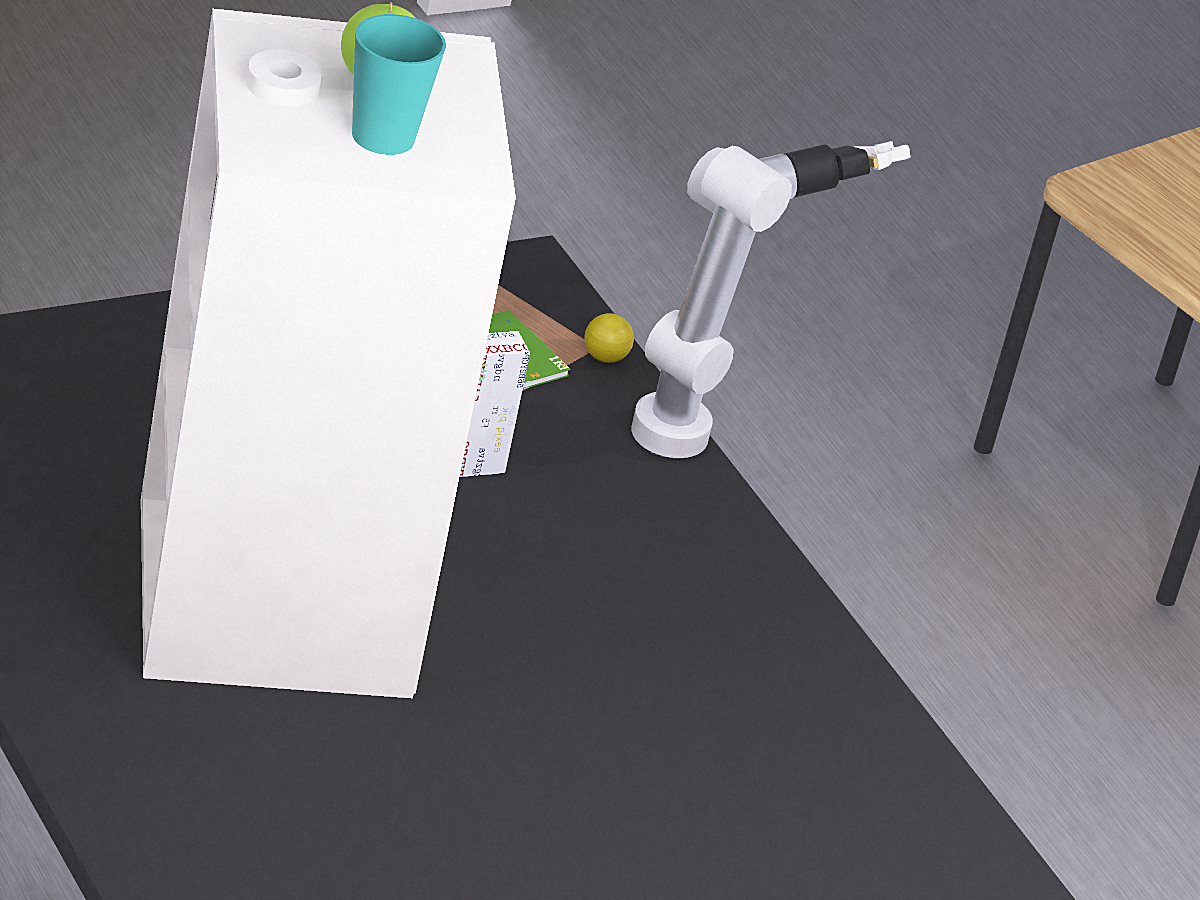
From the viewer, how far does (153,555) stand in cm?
450.7

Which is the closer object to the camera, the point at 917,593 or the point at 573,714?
the point at 573,714

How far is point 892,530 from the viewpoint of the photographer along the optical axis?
19.700 feet

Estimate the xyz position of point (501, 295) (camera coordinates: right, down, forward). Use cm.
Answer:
(-11.5, -18.1, 502.8)

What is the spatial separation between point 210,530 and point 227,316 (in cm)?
26.2

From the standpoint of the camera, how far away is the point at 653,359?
479.4 cm

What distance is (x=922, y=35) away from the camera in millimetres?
7106

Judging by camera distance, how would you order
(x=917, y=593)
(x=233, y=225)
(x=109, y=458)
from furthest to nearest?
1. (x=917, y=593)
2. (x=109, y=458)
3. (x=233, y=225)

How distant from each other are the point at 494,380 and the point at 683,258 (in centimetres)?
181.6

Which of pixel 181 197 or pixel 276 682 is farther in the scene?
pixel 181 197

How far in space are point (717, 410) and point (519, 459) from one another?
1401 millimetres

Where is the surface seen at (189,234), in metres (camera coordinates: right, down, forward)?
(-0.409, -0.215, 4.283)

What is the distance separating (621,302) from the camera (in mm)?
6331

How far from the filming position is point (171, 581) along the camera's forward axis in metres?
4.30

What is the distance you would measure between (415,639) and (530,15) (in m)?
2.71

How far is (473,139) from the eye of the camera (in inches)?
162.67

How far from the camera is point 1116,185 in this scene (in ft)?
19.54
